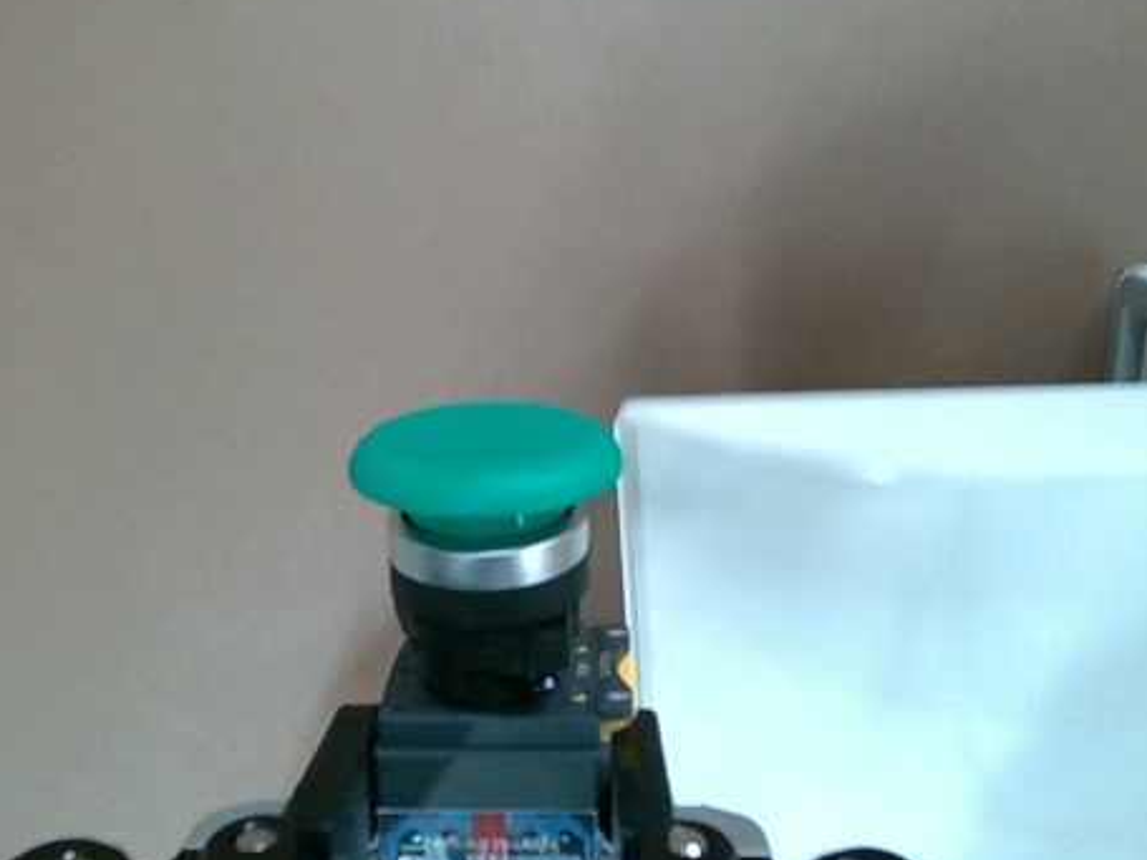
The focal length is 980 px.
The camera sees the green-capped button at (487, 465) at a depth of 0.130 m.
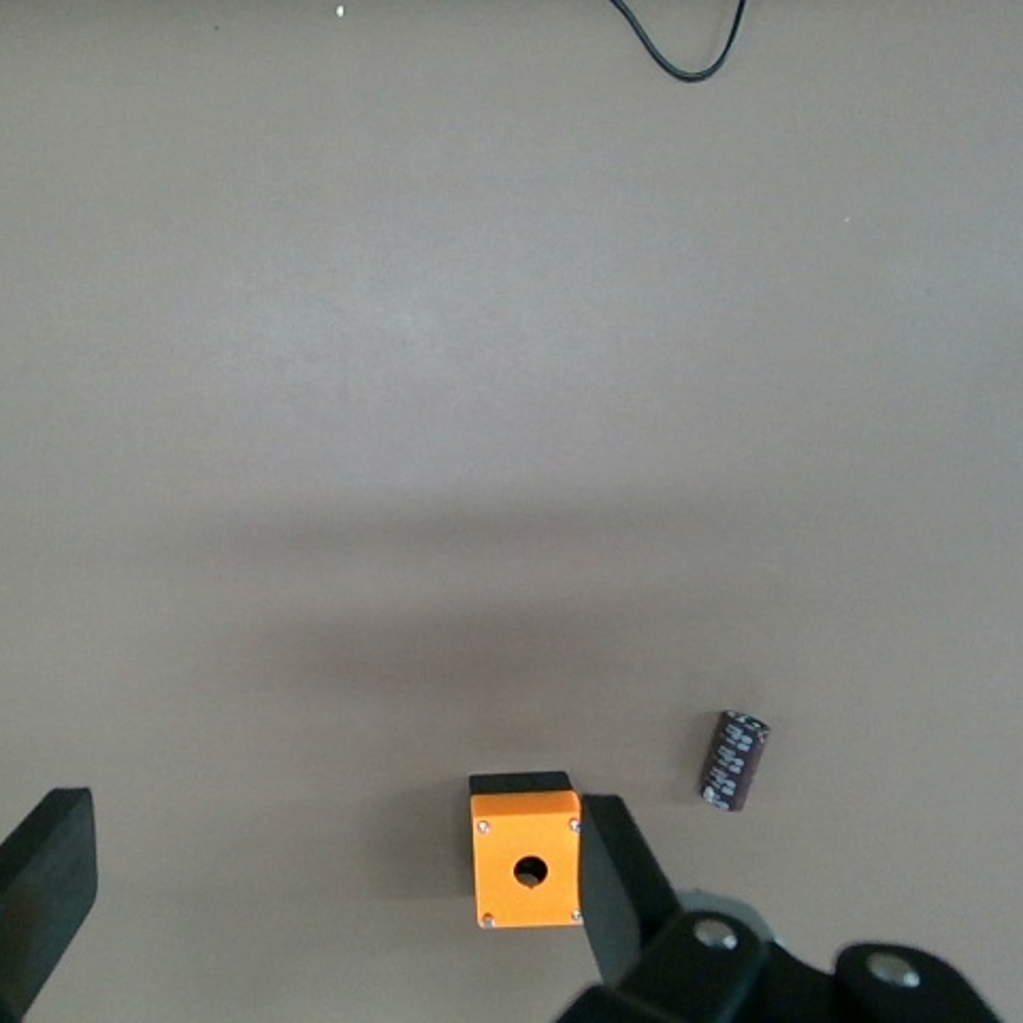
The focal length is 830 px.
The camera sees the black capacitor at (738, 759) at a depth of 0.553 m.
